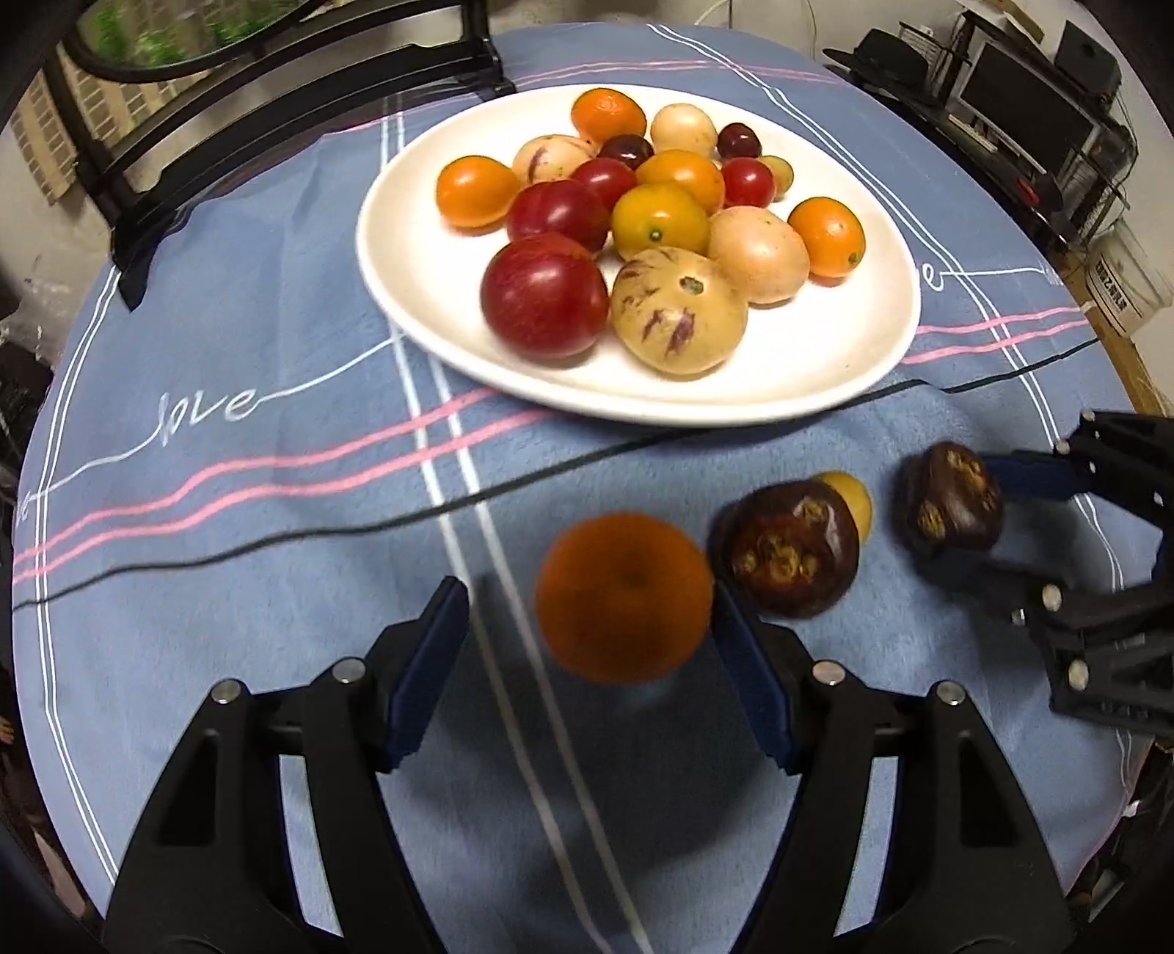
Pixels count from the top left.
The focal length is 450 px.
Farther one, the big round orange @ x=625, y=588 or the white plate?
the white plate

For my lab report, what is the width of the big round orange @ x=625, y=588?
4.3 centimeters

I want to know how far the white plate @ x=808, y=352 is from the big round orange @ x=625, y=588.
12.2 centimeters

